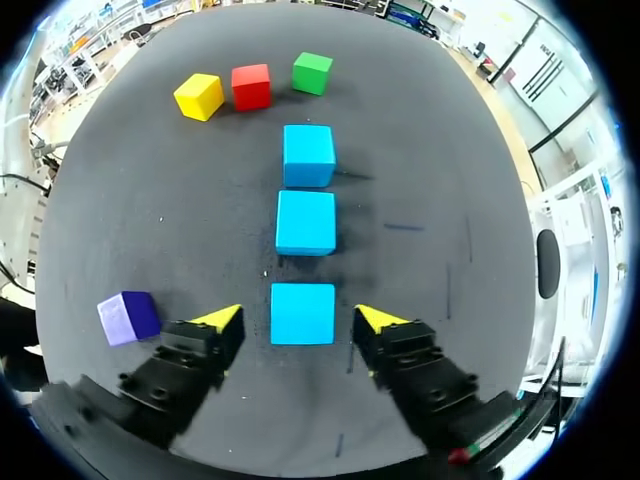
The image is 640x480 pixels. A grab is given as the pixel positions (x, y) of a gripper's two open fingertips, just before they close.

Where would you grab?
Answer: [[255, 309], [343, 309]]

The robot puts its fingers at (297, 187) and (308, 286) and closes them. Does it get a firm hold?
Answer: No

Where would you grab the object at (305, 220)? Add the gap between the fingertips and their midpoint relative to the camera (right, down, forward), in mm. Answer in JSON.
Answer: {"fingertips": [[259, 228], [344, 231]], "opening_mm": 52, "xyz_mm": [-2, -2, 127]}

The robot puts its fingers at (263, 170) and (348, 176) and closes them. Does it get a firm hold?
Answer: Yes

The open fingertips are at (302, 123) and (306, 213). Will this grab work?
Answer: No

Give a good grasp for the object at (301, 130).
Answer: [[267, 162], [341, 164]]

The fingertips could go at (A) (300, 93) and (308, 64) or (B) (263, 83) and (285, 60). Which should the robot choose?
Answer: A

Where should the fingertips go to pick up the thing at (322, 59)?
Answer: [[285, 73], [338, 86]]

